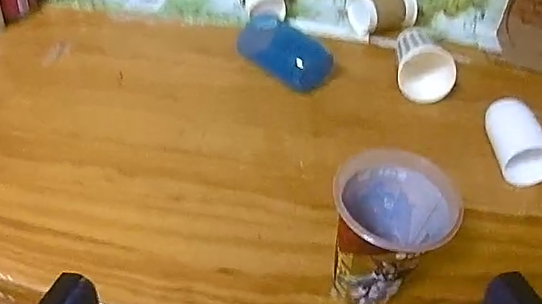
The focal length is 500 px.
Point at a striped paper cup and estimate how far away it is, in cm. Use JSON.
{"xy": [423, 69], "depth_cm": 57.1}
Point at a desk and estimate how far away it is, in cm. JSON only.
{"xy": [138, 166], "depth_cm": 46.4}
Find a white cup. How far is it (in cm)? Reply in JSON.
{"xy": [518, 141], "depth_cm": 47.3}
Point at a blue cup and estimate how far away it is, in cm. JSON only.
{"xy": [283, 57], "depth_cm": 55.4}
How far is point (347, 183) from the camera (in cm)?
33.9
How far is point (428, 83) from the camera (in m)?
0.581
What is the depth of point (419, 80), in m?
0.580
